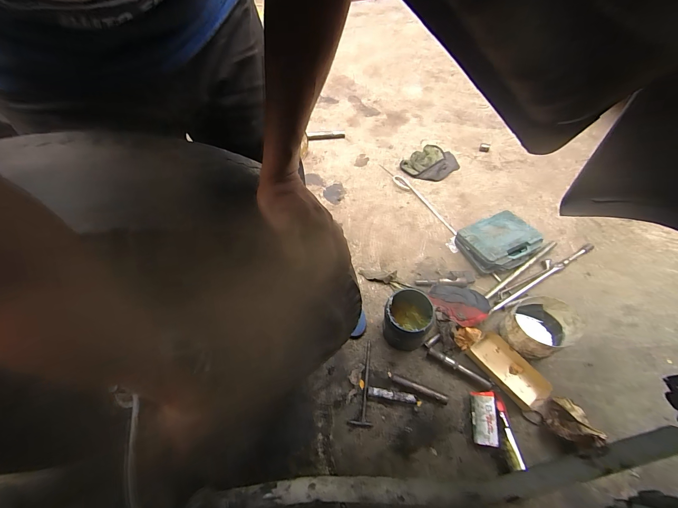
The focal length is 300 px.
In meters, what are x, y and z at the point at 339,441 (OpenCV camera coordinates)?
(0.002, 0.509, 0.811)

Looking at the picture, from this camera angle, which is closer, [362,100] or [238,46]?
[238,46]

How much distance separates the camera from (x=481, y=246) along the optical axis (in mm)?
998

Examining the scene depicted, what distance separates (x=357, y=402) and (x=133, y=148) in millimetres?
802

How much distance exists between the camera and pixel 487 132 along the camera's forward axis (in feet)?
4.703

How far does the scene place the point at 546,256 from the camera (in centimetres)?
105.0

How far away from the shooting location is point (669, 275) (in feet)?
3.337

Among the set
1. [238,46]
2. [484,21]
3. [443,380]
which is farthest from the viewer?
[443,380]

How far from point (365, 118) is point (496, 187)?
70.6 cm

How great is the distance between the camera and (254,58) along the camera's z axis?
42.1cm

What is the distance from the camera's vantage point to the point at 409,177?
4.204 feet

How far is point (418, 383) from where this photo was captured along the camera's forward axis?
865 mm

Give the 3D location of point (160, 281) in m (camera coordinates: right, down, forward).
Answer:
(-0.172, 0.027, 0.288)

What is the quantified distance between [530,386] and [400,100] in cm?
139.7

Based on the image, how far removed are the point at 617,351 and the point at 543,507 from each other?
514 mm

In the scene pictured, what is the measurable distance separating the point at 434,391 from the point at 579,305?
59.0 cm

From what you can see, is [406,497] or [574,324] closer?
[406,497]

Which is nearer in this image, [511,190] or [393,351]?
[393,351]

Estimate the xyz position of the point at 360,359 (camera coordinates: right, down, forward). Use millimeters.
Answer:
(65, 320, 910)

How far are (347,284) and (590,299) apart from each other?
99.6cm

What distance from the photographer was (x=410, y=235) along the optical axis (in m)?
1.134

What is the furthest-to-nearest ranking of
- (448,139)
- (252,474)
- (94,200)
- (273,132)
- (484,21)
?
1. (448,139)
2. (252,474)
3. (273,132)
4. (94,200)
5. (484,21)

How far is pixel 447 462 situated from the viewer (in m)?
0.761
